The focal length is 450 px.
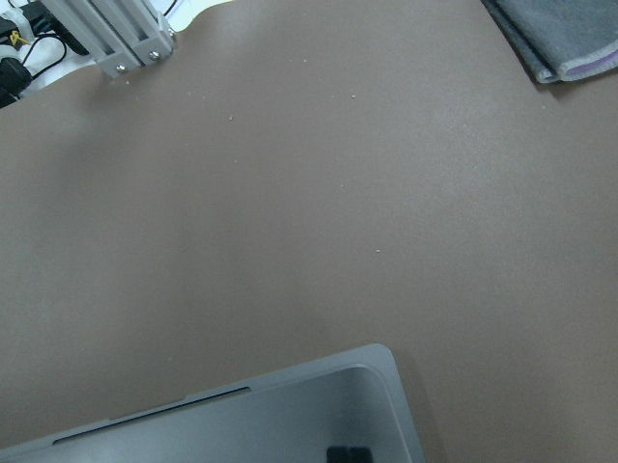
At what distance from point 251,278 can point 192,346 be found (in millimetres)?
59

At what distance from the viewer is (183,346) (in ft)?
0.97

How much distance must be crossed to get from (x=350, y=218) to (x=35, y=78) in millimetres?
552

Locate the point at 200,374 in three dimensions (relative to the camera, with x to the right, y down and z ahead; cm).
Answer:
(-7.0, 9.3, 28.5)

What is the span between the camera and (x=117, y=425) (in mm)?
279

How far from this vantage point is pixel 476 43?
0.32m

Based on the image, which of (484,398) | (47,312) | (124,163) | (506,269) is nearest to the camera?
(484,398)

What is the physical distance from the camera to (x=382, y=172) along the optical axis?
12.02 inches

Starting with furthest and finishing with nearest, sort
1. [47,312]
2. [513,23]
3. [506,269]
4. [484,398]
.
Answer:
1. [47,312]
2. [513,23]
3. [506,269]
4. [484,398]

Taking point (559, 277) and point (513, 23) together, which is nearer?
point (559, 277)

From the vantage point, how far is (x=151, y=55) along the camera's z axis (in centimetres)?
39.9

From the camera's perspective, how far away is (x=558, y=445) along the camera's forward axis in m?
0.22

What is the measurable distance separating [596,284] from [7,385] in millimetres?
393

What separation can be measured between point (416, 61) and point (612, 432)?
26.3 centimetres

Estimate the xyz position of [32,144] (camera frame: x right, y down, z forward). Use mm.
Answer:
(-259, -80, 415)

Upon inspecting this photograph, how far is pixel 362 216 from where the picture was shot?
297mm

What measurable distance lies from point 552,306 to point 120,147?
1.136 feet

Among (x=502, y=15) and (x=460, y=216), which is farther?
(x=502, y=15)

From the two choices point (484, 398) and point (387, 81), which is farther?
point (387, 81)

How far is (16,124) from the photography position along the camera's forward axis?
0.43 metres

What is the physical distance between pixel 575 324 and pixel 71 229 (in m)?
0.36

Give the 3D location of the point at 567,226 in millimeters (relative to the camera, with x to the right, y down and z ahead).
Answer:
(150, -2, 259)

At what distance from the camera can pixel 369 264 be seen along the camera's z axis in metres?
0.28
